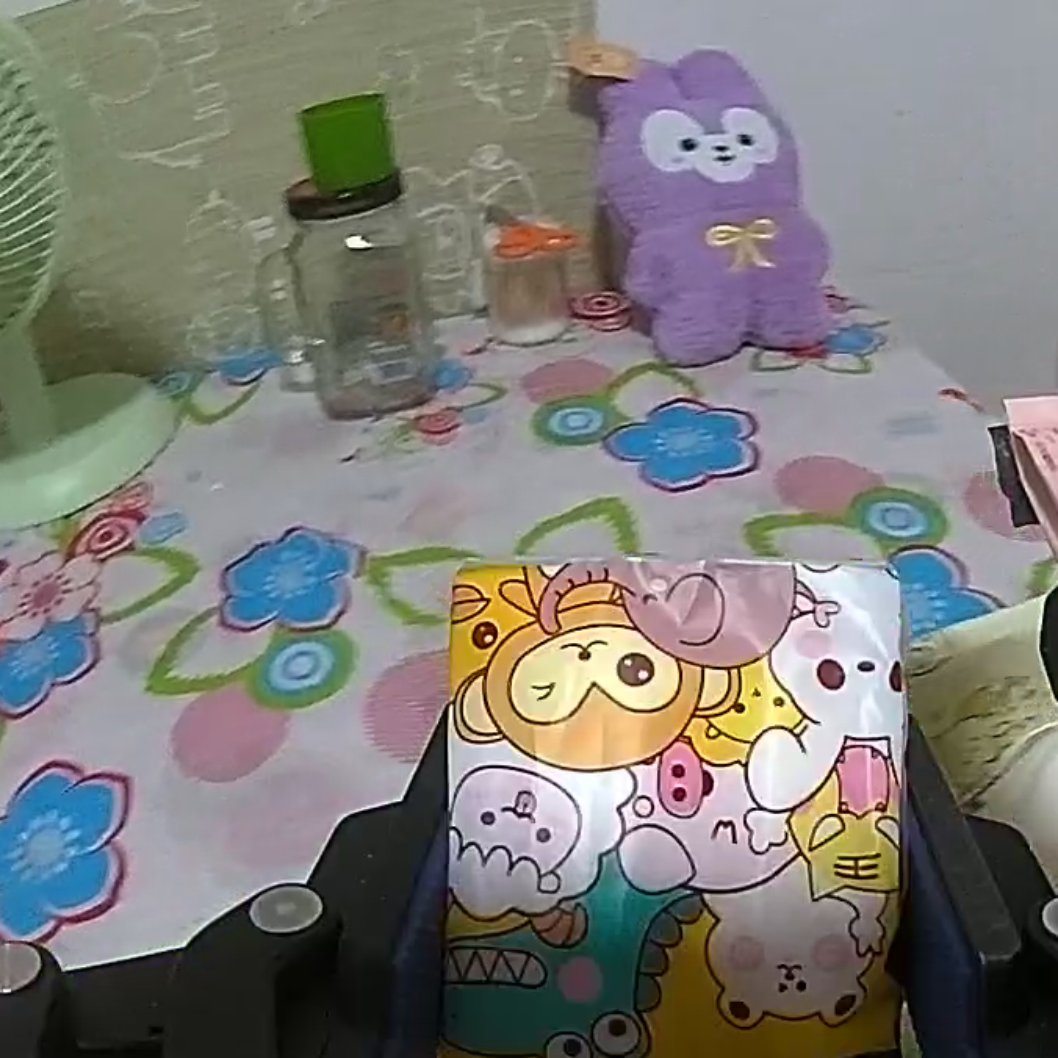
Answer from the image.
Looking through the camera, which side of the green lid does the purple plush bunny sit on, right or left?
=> right
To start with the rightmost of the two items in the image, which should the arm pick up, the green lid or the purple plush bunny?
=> the purple plush bunny
